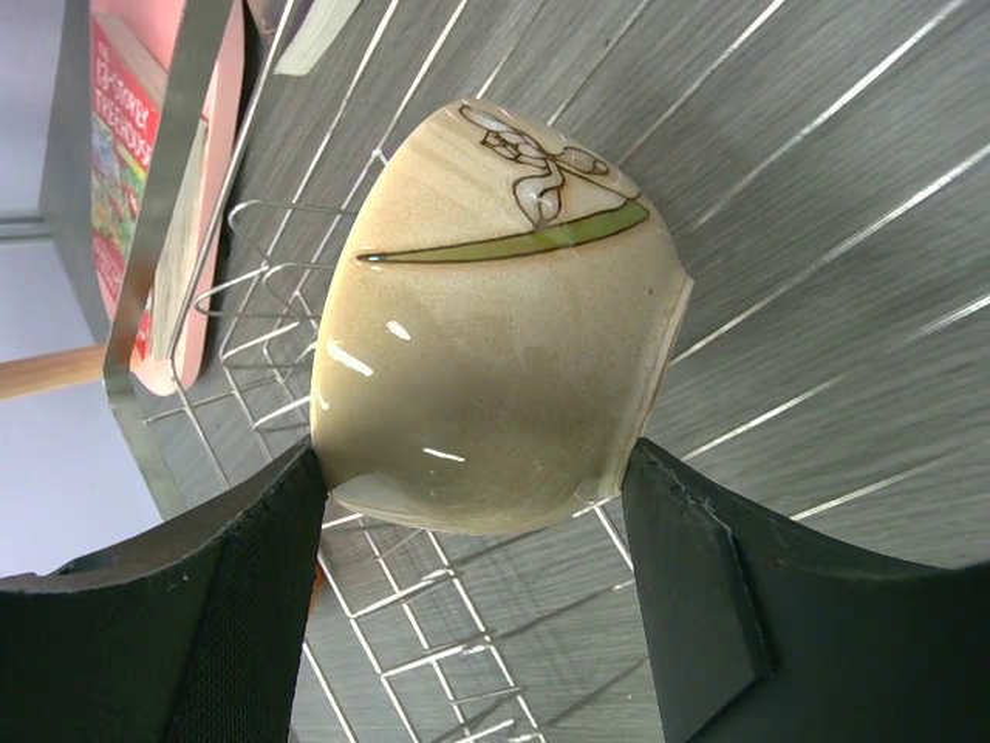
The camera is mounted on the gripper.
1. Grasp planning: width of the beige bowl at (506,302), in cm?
7.0 centimetres wide.
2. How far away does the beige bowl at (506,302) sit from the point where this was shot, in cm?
Close to 11.8 centimetres.
